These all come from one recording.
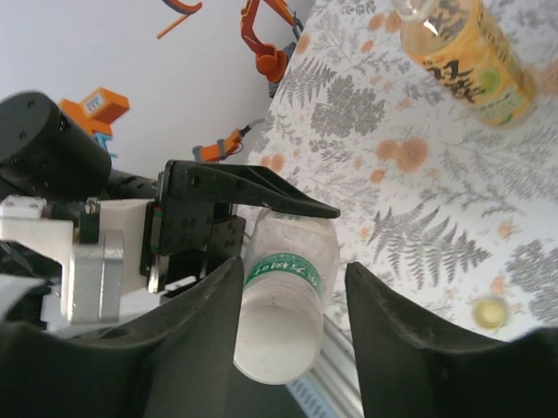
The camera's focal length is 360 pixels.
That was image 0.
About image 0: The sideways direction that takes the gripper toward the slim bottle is right.
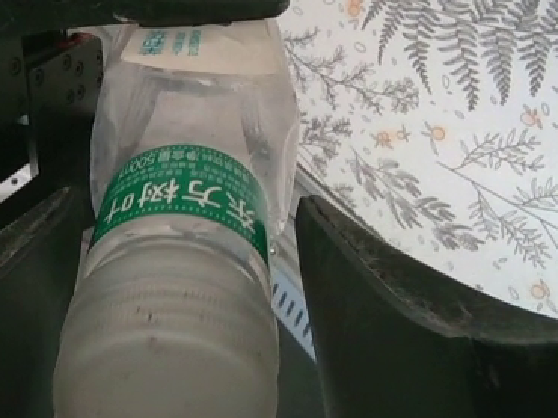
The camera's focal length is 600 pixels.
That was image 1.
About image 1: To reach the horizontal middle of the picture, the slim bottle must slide right.
